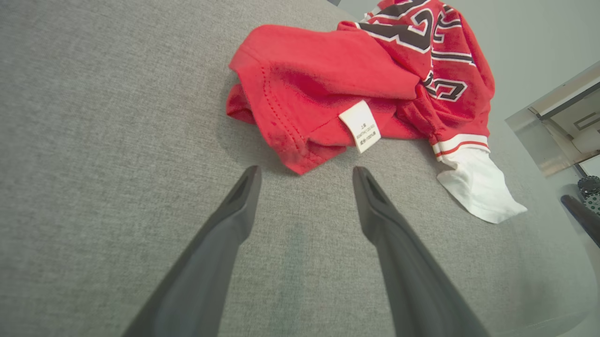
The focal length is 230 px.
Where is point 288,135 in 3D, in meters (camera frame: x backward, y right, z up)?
(-0.120, -0.006, 0.015)

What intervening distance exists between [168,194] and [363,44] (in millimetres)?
163

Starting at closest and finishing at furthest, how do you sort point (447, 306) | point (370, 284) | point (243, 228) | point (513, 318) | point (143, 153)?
point (447, 306)
point (243, 228)
point (143, 153)
point (370, 284)
point (513, 318)

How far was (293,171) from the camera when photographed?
0.152m

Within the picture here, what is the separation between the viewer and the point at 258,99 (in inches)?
4.66

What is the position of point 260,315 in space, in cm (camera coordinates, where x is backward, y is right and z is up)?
(-11.2, -1.9, -7.4)

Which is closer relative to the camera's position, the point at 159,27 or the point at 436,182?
the point at 159,27

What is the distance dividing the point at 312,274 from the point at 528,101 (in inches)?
47.16

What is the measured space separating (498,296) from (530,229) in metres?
0.150

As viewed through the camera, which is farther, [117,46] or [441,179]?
[441,179]

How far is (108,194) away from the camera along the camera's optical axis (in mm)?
103

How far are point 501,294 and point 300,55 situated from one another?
269 millimetres

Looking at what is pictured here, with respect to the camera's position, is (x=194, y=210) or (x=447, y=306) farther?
(x=194, y=210)

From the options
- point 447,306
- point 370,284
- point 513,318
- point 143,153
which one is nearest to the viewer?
point 447,306

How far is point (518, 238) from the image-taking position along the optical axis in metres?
0.257

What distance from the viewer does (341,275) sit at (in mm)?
140

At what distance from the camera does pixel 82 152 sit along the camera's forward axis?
0.104m

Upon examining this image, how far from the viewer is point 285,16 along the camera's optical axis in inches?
9.38

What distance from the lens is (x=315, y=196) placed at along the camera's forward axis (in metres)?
0.152

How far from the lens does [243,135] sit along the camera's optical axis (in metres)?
0.145

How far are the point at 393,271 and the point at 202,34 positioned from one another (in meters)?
0.189

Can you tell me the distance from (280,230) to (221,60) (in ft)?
0.409

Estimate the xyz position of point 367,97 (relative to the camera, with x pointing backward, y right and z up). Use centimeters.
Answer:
(-16.4, 4.9, 4.8)
